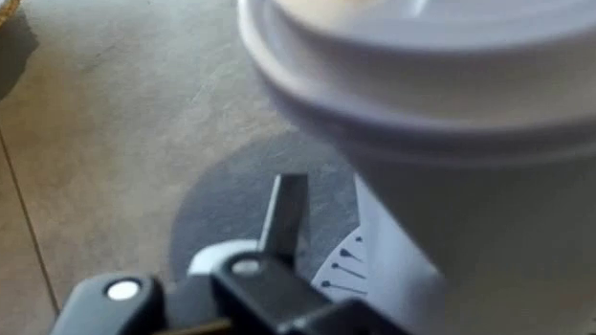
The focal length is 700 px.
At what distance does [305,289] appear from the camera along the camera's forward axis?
10.9 cm

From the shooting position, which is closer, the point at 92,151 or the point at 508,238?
the point at 508,238

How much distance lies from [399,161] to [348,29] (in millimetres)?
21

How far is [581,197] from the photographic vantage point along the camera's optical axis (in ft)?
0.376

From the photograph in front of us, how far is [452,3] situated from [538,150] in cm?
2.5

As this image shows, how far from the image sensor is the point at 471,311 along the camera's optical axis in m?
0.150

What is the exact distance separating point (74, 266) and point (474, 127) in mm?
190

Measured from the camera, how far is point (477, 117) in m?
0.097

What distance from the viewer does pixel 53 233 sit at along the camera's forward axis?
0.873 feet

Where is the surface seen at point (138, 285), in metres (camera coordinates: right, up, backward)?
(-0.025, -0.018, -0.114)

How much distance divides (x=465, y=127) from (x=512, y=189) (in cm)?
1.9

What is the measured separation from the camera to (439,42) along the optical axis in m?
0.094

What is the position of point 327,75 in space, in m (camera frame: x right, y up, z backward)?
(0.005, 0.014, -0.104)

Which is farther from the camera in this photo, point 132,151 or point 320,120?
point 132,151

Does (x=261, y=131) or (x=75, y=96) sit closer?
(x=261, y=131)

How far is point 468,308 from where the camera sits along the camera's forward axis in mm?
149

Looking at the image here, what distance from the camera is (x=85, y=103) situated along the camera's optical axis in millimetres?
319

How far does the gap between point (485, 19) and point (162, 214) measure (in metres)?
0.185

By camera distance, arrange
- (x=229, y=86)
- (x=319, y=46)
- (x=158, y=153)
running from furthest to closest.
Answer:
(x=229, y=86) → (x=158, y=153) → (x=319, y=46)

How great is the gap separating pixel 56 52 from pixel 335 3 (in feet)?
0.918

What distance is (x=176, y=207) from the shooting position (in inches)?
10.31

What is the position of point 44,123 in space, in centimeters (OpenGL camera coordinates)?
(-10.9, 1.9, -31.5)

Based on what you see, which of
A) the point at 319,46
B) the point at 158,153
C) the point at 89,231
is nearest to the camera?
the point at 319,46
